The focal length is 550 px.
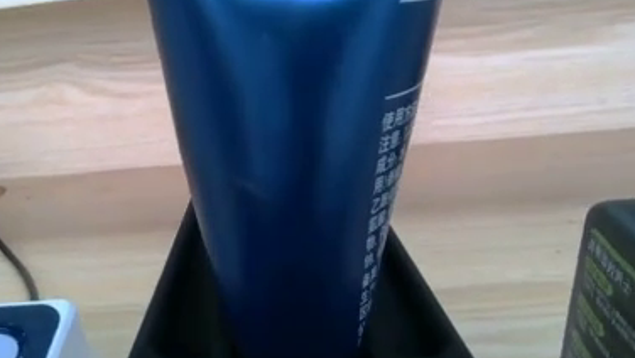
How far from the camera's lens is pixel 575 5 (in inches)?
18.57

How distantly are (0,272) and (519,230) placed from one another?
1.072 ft

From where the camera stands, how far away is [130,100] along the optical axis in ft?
1.531

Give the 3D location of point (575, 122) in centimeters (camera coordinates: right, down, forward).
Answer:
(21.4, -4.6, 50.7)

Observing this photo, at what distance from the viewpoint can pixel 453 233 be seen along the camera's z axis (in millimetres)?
350

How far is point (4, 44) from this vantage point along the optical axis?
0.442 m

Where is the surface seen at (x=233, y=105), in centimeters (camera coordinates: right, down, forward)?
(-0.8, -0.7, 5.5)

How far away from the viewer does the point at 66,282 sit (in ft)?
1.054

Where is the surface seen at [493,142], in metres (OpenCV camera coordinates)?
(0.145, -0.029, 0.492)

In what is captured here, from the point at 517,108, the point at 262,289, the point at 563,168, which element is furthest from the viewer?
the point at 517,108

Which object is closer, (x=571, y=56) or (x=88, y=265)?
(x=88, y=265)

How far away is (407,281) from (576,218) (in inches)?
11.81

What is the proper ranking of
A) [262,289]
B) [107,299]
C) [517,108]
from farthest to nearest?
[517,108], [107,299], [262,289]

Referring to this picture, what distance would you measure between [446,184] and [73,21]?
1.051 feet

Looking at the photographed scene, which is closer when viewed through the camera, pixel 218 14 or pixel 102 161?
pixel 218 14

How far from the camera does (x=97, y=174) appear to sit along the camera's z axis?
18.95 inches

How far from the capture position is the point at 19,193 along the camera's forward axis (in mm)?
458

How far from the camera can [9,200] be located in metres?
0.448

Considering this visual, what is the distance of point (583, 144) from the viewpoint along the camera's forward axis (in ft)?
1.562

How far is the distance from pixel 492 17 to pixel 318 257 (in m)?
0.448

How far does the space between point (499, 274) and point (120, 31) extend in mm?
336

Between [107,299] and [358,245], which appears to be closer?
[358,245]

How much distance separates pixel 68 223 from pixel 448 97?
32.8 centimetres
